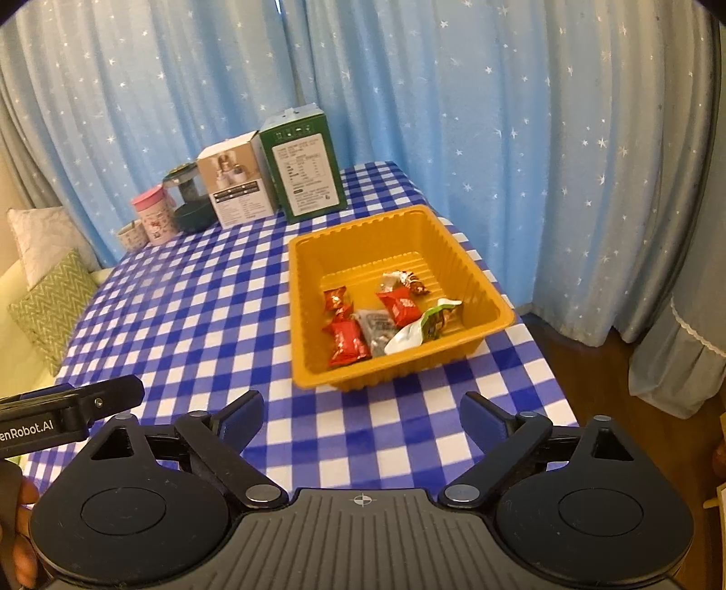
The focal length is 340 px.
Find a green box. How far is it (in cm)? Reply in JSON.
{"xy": [296, 140], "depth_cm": 55.6}
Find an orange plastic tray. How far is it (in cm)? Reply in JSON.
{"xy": [351, 254], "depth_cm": 50.7}
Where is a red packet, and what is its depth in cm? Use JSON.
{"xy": [399, 304], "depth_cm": 39.3}
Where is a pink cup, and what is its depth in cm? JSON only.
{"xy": [152, 205], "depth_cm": 71.5}
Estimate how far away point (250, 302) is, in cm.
50.8
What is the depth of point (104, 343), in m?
0.51
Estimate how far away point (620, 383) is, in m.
1.02
